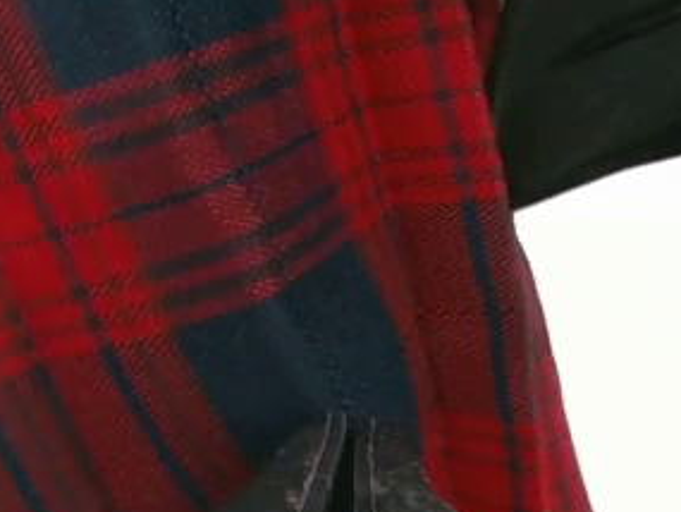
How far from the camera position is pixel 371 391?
0.142 meters

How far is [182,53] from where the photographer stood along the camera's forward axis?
0.121 metres

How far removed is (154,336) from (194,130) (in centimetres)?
2.9

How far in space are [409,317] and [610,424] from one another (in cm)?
10.8

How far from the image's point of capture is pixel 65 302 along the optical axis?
13.0cm

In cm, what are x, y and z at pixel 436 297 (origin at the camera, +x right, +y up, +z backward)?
(1.5, -0.7, -14.2)

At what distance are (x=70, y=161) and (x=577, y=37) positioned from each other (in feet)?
0.267

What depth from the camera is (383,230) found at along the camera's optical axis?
14.0cm

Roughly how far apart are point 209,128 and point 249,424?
0.140 ft

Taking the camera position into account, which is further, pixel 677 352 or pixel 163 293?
pixel 677 352

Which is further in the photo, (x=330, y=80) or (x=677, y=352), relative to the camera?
(x=677, y=352)

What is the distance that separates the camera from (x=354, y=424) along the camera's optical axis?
13.7cm

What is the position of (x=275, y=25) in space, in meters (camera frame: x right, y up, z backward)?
(-0.008, 0.030, -0.126)

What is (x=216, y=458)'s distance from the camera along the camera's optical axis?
136mm

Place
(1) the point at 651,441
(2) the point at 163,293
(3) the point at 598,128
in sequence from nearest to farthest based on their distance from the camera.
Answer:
(2) the point at 163,293 → (3) the point at 598,128 → (1) the point at 651,441

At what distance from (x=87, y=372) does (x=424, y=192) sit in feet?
0.178

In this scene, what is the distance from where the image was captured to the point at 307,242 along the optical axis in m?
0.134

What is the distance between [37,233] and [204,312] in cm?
2.5

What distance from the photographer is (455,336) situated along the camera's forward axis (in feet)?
0.471

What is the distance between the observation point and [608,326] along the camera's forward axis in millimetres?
228

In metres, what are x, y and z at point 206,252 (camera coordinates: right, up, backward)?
(-0.018, 0.000, -0.128)

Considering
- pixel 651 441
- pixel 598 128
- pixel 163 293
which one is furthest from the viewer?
pixel 651 441
